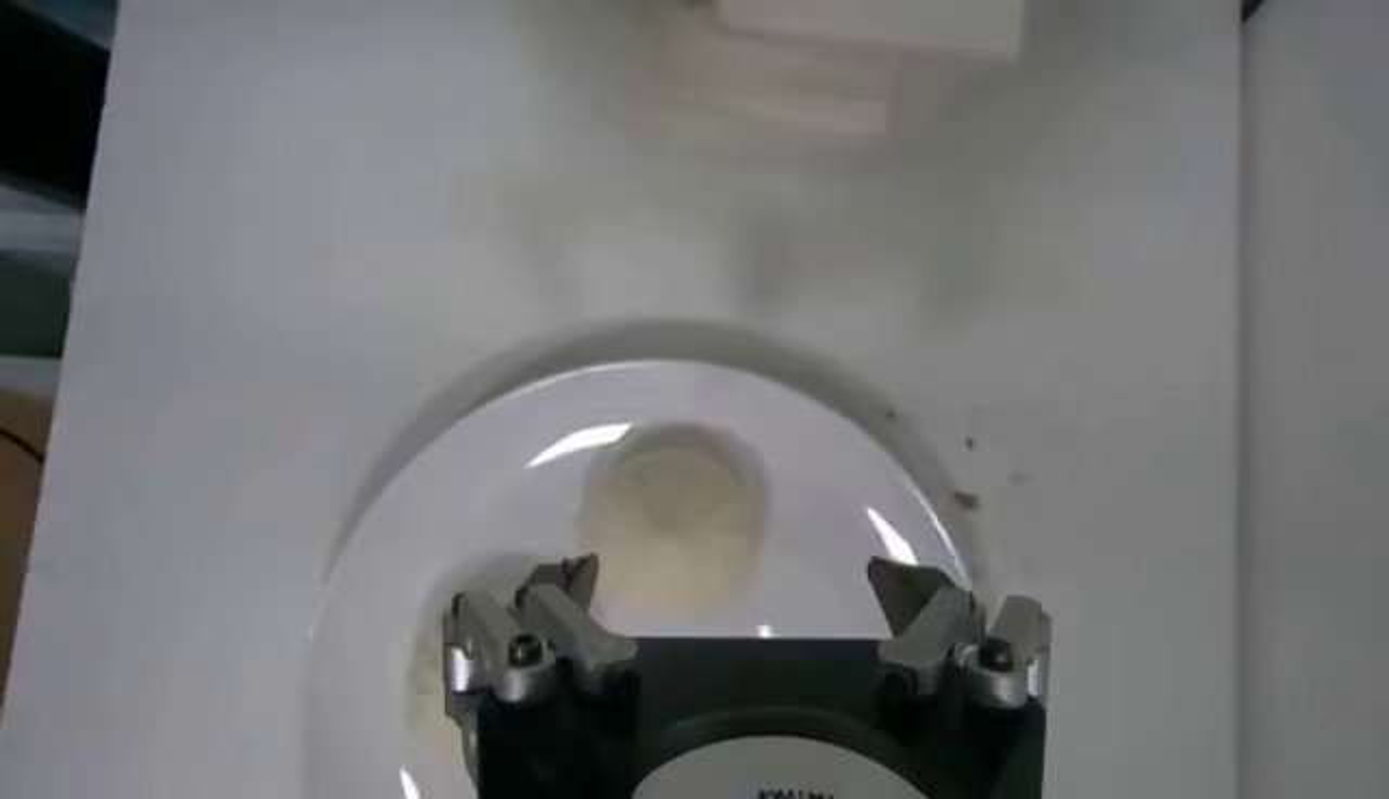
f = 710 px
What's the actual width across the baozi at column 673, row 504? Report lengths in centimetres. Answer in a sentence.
Measured across, the baozi at column 673, row 504 comes to 8.7 cm.
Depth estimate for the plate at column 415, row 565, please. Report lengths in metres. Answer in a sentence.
In camera coordinates, the plate at column 415, row 565 has a depth of 0.325 m.
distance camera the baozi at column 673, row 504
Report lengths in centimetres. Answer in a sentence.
The camera is separated from the baozi at column 673, row 504 by 34.5 cm.
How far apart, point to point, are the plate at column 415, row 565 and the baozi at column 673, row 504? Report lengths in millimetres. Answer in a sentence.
From the plate at column 415, row 565 to the baozi at column 673, row 504 it is 122 mm.
